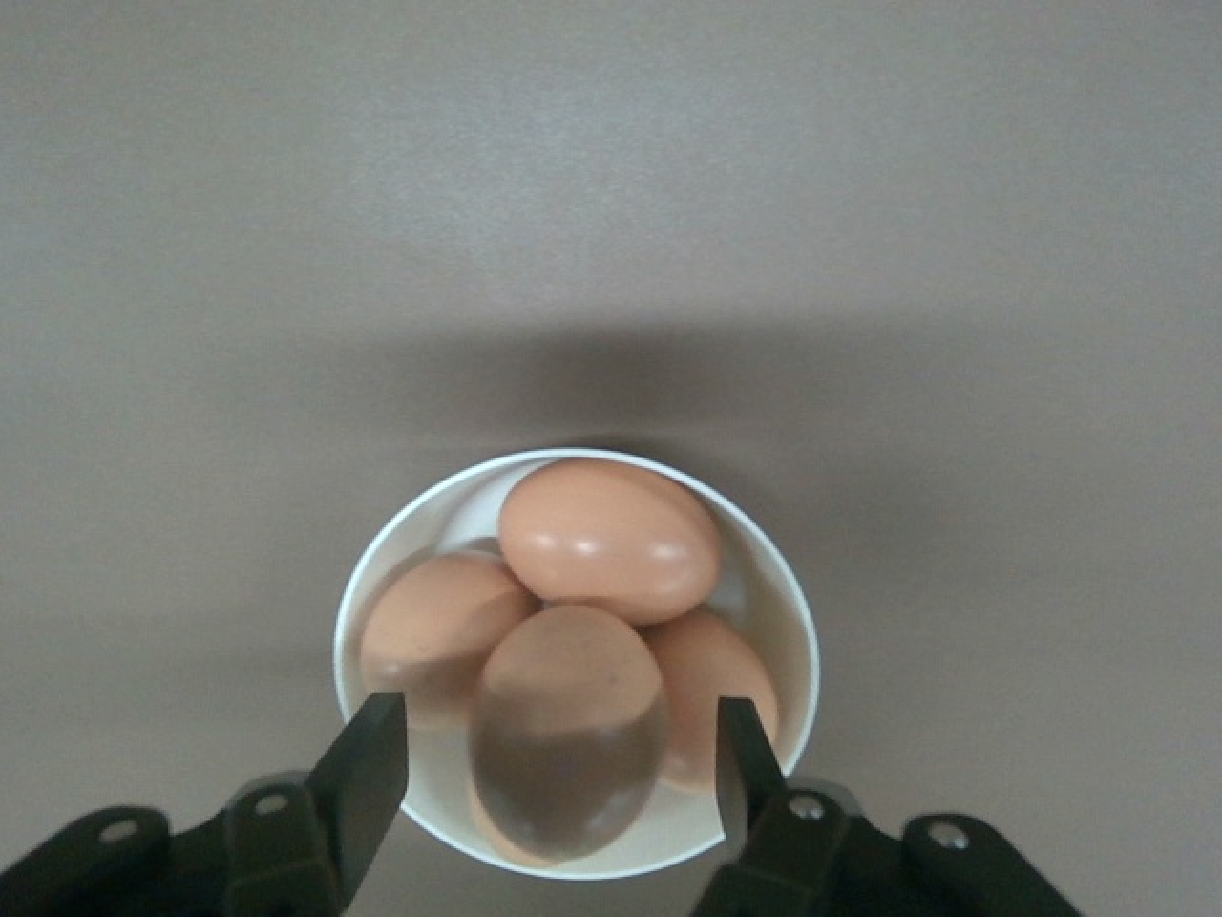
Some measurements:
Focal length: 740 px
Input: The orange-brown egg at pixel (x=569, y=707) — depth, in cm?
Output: 15.5
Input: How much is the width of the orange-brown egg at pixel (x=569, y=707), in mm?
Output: 43
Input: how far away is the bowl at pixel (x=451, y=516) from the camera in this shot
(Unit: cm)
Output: 20.0
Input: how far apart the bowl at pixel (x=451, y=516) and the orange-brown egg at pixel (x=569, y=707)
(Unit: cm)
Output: 6.8
